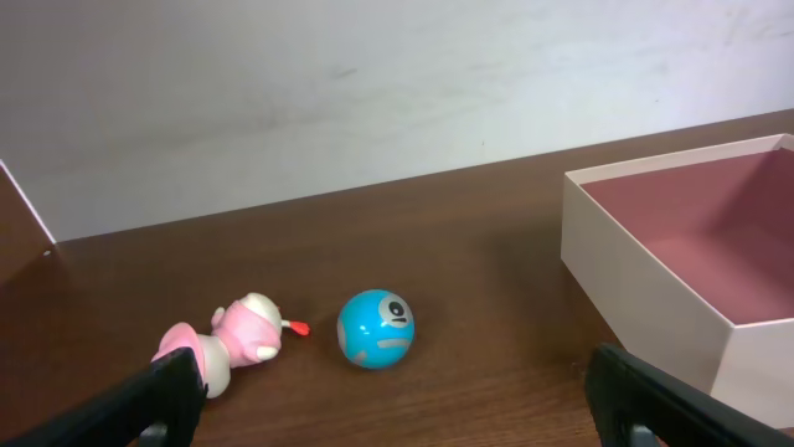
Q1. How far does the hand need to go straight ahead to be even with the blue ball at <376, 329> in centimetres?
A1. 15.3 centimetres

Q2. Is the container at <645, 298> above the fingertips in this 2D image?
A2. yep

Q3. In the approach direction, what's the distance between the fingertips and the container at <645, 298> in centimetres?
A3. 13.3 centimetres

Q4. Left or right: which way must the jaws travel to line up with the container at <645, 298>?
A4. right

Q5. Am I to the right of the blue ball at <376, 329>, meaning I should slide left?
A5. yep

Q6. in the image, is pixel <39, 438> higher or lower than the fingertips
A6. lower

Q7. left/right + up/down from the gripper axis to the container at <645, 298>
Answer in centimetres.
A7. 15.4 centimetres right, 7.8 centimetres down

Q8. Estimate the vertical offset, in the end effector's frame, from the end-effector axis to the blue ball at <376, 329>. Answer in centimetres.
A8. 12.1 centimetres down

